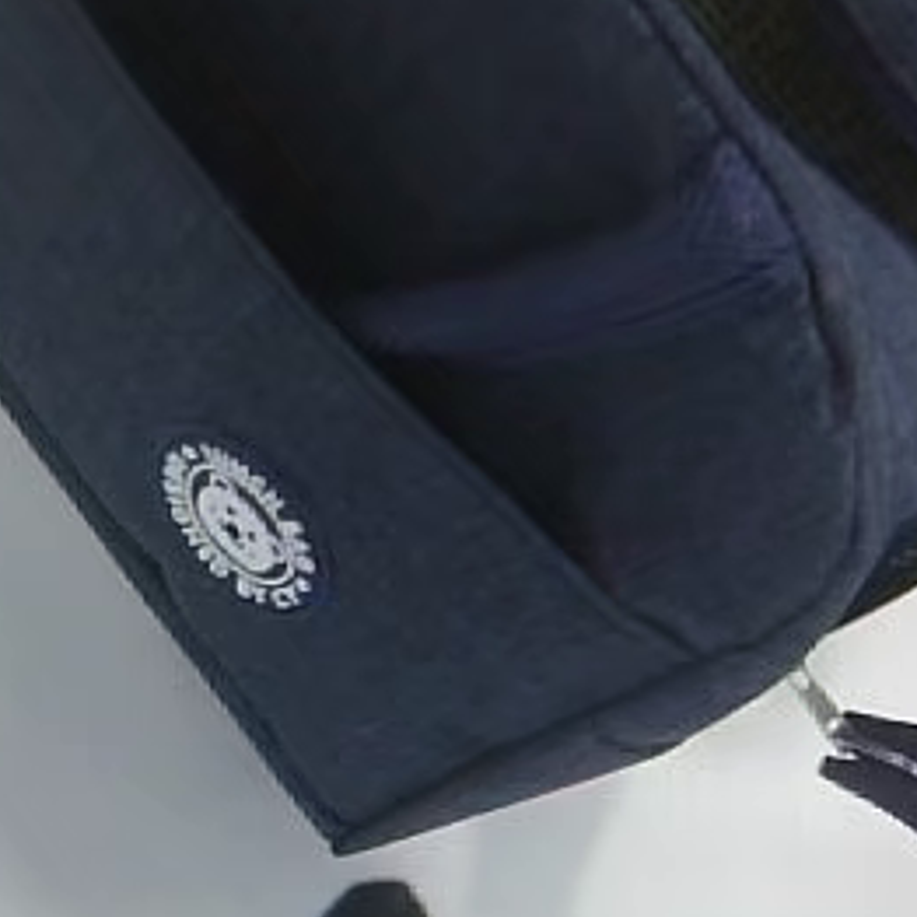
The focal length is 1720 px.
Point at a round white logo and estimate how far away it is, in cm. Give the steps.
Pixel: (236, 526)
Edge pixels: (171, 441), (308, 605)
Size in pixels = sqrt((308 - 171)**2 + (605 - 441)**2) = 214 px
Physical size ~ 3.8 cm
Distance = focal length * physical size / size in pixels = 1720 * 3.8 / 214 = 30.5 cm
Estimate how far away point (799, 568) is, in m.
0.255
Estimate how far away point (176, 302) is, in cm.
27.5
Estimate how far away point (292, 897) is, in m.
0.369
